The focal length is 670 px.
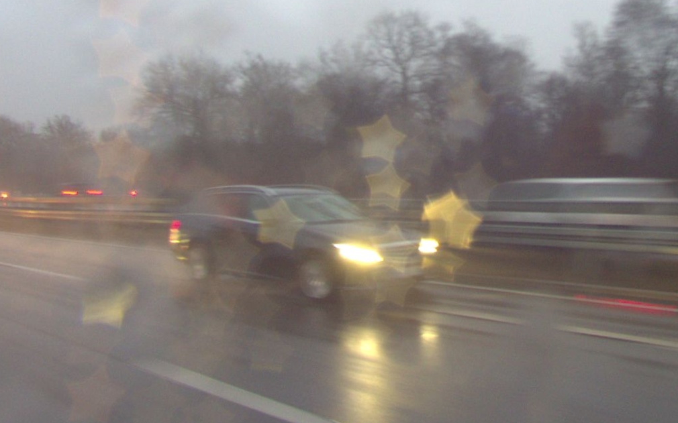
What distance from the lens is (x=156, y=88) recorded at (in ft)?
234

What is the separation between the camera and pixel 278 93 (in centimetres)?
5931

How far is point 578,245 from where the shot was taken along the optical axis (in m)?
10.1

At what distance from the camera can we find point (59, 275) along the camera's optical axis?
1279cm

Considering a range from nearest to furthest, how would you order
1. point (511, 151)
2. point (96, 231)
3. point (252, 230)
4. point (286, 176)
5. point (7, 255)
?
point (252, 230)
point (7, 255)
point (96, 231)
point (511, 151)
point (286, 176)

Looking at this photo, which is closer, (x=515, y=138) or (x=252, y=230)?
(x=252, y=230)

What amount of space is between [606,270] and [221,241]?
5691mm

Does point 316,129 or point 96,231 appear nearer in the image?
point 96,231

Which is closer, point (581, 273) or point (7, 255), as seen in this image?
point (581, 273)

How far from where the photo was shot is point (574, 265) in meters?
10.1

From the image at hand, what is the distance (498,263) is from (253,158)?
2377 inches

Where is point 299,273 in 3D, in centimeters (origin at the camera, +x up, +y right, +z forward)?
(-89, -57, 1015)

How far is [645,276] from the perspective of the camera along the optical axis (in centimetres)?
893

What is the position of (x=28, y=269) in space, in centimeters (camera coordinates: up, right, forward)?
(-107, -586, 1380)

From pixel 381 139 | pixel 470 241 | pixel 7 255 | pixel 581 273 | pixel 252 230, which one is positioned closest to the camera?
pixel 581 273

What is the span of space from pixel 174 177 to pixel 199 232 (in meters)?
66.7

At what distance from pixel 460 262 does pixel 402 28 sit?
8.99 m

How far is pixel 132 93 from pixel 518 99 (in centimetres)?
4135

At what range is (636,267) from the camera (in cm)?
975

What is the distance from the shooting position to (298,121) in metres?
55.5

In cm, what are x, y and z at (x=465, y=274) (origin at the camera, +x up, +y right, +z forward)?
(-98, 203, 1055)

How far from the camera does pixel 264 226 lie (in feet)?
32.9

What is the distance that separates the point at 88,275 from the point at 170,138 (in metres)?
62.1
